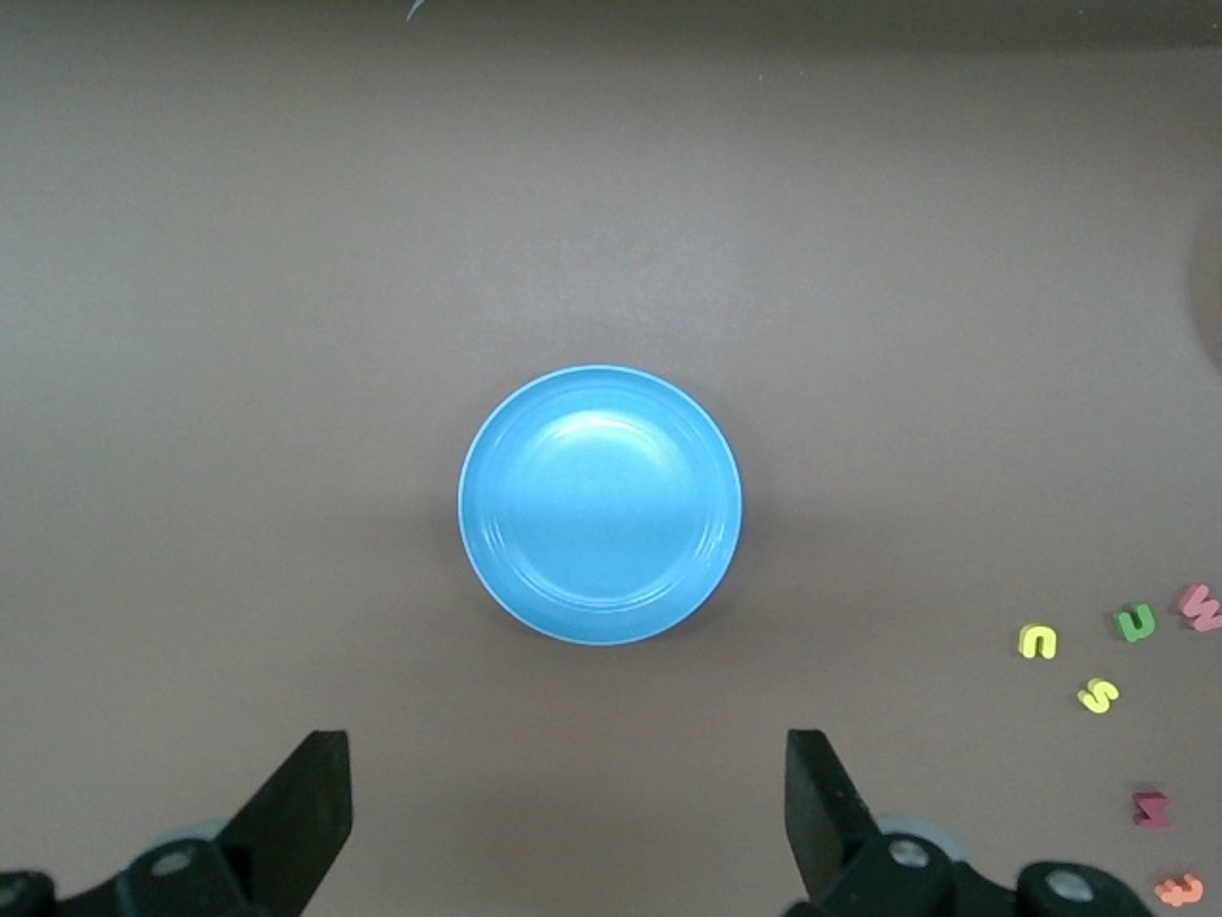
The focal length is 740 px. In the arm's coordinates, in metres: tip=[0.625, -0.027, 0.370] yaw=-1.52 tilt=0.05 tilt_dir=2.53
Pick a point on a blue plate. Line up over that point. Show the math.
Blue plate: pixel (600, 491)
Where the gripper would land: (618, 488)
Error right in the image: about -0.013 m
Error up in the image: about -0.002 m
Image right, in the arm's axes = (cos(yaw), sin(yaw)) = (cos(-1.52), sin(-1.52)) = (0.051, -0.999)
Image up, in the arm's axes = (-sin(yaw), cos(yaw)) = (0.999, 0.051)
Move = error right * image right + error up * image up = -0.013 * (0.051, -0.999) + (-0.002) * (0.999, 0.051) = (-0.003, 0.013) m
Goal = tip + move = (0.625, -0.027) + (-0.003, 0.013) = (0.622, -0.014) m
Length of the move = sqrt((-0.003)^2 + 0.013^2) = 0.013 m
Already lined up (within 0.02 m)? 0.013 < 0.02, so yes
